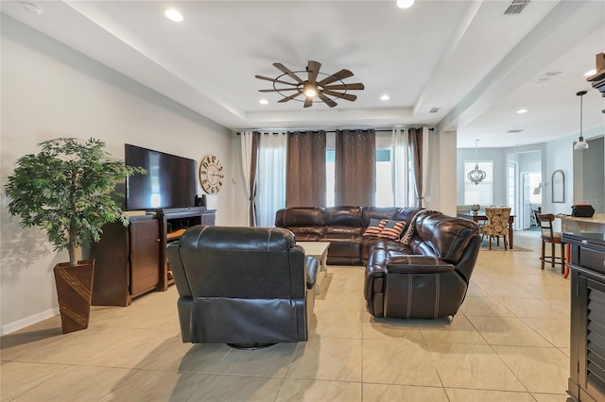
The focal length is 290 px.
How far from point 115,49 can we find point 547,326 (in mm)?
4970

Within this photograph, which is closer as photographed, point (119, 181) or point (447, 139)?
point (119, 181)

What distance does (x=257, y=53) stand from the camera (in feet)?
11.7

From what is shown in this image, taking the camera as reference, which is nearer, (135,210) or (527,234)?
(135,210)

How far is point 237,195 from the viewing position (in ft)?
22.8

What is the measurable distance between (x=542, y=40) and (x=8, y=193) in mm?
4723

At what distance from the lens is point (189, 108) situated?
5.15 meters

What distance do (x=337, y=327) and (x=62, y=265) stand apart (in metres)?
2.56

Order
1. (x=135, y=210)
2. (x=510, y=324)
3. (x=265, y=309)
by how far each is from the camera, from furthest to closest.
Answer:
1. (x=135, y=210)
2. (x=510, y=324)
3. (x=265, y=309)

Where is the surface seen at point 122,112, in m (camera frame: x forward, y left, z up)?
(3.69, 2.27, 1.12)

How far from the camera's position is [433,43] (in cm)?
329

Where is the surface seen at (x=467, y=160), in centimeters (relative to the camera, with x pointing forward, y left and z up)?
(984, -556, 135)

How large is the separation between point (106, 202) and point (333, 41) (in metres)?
2.86

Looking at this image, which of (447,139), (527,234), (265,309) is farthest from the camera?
(527,234)

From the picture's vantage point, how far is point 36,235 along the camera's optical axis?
2.73 m

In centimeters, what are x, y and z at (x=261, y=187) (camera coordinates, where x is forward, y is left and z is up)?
(678, 95, 32)

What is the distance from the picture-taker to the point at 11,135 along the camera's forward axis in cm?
253

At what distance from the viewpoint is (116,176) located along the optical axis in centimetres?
269

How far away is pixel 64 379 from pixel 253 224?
489 cm

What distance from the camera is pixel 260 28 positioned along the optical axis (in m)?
3.03

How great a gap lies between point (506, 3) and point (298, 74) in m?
2.49

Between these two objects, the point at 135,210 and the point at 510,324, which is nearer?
the point at 510,324

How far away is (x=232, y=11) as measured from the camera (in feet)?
8.99
